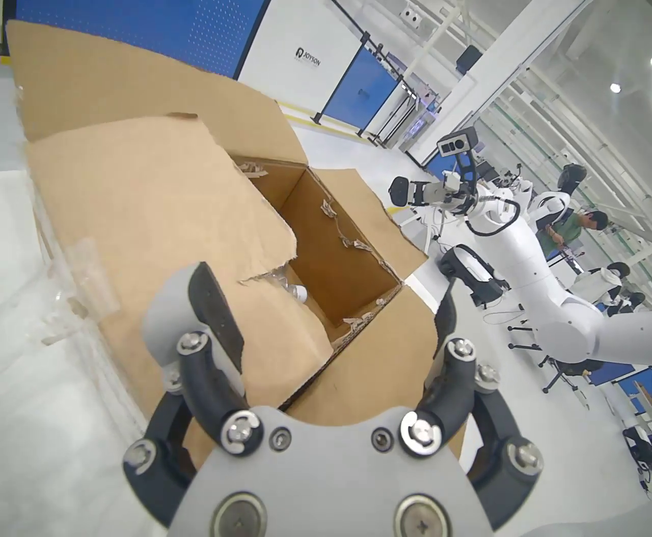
Is the point at column 514, row 340 in excess of 20 feet from the lens? Yes or no?
no
Need depth of the point at column 126, row 61 from the camera. Reply in plain English.
Somewhere near 0.7 feet.
What's the z-distance of the point at column 380, row 115 from the camera? Reply in plain English.
It's roughly 13.9 feet from the lens.
What's the depth to the point at column 349, row 33? Reply in plain English.
The depth is 7.8 feet.
Less than 40 feet from the camera: is that where the point at column 555, row 81 is? Yes or no?
yes
I want the one farther from the camera, the point at column 442, row 262 or the point at column 588, row 130. Reply in plain English.
The point at column 588, row 130, by depth.
Tell me the distance between the point at column 380, row 115 and the point at column 514, row 340. Reply in plain English.
About 13.4 feet apart.
